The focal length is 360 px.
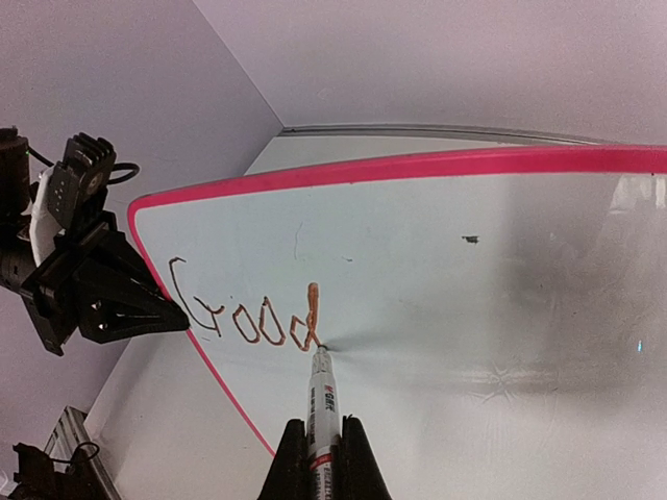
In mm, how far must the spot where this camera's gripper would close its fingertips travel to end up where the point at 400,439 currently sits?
95

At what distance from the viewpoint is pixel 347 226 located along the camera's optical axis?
0.112 meters

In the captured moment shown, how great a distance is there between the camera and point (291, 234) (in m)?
0.127

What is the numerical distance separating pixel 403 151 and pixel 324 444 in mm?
505

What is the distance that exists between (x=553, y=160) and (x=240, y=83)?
72.1cm

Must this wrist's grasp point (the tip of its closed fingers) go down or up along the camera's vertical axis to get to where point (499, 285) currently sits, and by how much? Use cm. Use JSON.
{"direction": "up", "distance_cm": 4.1}

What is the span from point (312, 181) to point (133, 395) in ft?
1.830

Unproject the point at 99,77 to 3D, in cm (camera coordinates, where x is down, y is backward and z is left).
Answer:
(-28.7, -46.6, 37.5)

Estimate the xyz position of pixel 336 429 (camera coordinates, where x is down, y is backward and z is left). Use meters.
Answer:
(0.048, -0.088, -0.003)

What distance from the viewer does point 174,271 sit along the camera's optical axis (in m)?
0.192

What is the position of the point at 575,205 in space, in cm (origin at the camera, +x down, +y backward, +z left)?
(-1.1, -7.2, -6.0)

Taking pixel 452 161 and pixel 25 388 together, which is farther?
pixel 25 388

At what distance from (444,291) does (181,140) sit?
62.9 cm

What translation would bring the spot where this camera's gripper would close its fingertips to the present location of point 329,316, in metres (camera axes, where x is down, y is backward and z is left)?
(-0.025, -0.048, 0.001)

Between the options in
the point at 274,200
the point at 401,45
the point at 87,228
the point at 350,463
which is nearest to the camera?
the point at 350,463

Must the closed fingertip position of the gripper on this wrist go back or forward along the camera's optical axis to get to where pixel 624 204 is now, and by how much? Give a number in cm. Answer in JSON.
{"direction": "back", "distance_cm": 2.9}

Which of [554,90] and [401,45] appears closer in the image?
[554,90]

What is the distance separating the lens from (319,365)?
130mm

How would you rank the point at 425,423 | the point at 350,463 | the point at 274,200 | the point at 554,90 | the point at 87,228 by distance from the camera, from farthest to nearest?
1. the point at 554,90
2. the point at 87,228
3. the point at 425,423
4. the point at 274,200
5. the point at 350,463

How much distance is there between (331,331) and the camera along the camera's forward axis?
0.146 m

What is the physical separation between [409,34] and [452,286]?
1.483ft

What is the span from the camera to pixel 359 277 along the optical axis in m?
0.122

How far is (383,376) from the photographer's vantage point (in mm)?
146

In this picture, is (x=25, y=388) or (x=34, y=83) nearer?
(x=34, y=83)

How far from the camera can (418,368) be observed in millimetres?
132

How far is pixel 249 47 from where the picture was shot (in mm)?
596

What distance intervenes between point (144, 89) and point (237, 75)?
7.97 inches
